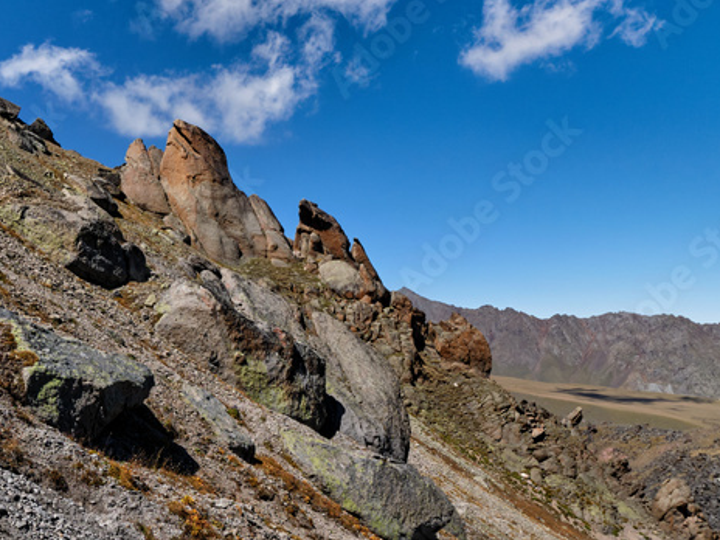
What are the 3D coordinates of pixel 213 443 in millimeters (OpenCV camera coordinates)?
(-5532, 6280, 20148)

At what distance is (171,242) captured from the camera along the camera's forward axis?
46038mm

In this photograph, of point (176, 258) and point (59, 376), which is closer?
point (59, 376)

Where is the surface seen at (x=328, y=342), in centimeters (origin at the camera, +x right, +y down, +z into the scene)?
(-295, 566, 4452)

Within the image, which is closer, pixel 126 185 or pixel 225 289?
pixel 225 289

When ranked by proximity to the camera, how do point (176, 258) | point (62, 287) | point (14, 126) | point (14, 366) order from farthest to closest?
point (14, 126)
point (176, 258)
point (62, 287)
point (14, 366)

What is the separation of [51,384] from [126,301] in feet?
51.1

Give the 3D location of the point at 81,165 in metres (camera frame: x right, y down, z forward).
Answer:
(-31.45, -11.72, 59.17)

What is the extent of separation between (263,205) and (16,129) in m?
27.1

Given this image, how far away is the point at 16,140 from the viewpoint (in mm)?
50438

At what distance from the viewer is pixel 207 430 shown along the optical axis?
20.5 metres

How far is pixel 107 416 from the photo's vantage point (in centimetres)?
1602

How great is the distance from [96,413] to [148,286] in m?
16.8

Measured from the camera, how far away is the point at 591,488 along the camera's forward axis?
50.4 meters

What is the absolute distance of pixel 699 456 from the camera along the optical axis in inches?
3187

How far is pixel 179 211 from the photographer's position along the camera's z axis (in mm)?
59310

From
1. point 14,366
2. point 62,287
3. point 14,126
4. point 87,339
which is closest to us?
point 14,366

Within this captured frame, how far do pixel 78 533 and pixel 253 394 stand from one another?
16.7 m

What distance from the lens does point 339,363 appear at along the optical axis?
1672 inches

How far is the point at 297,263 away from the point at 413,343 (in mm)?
15381

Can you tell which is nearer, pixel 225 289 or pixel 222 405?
pixel 222 405

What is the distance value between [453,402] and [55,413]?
43042 millimetres

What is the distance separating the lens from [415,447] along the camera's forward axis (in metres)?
41.9
